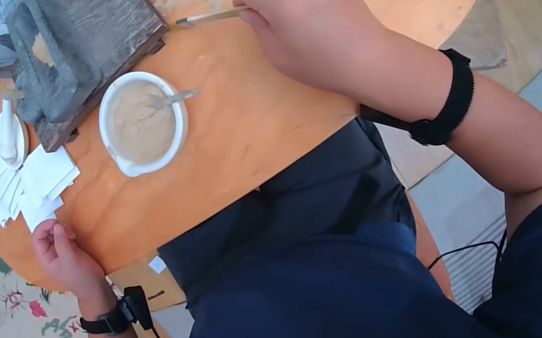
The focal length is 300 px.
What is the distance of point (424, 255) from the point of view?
0.551 metres

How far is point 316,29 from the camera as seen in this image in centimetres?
15.8

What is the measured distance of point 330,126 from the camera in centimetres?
28.3

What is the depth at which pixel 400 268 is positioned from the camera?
30.5 centimetres

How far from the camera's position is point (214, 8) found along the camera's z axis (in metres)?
0.267

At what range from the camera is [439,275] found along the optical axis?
0.527 metres

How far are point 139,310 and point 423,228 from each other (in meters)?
0.526

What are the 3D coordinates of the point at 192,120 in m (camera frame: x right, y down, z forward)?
(-0.081, -0.050, 0.297)

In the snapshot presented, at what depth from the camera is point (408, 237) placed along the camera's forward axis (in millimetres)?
421

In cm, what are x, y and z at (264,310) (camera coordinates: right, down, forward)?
(-0.3, 14.7, 28.0)

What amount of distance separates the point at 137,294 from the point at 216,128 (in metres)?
0.293

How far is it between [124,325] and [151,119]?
30.8cm

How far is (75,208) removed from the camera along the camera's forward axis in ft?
1.158

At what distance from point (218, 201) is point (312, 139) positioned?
119 millimetres

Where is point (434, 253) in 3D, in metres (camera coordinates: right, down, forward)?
(0.358, 0.197, 0.556)

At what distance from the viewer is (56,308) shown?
91.3 centimetres
